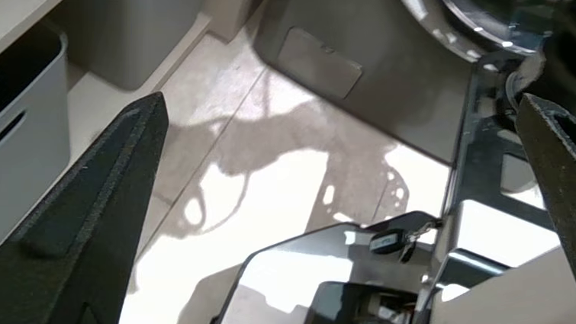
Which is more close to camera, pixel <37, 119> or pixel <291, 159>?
Pixel <37, 119>.
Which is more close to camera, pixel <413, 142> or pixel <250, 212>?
Pixel <250, 212>.
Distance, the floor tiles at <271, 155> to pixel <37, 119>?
Roughly 49.3 cm.
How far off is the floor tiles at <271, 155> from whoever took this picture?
Roughly 101.6 cm.
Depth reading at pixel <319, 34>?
Roughly 91.1 cm.
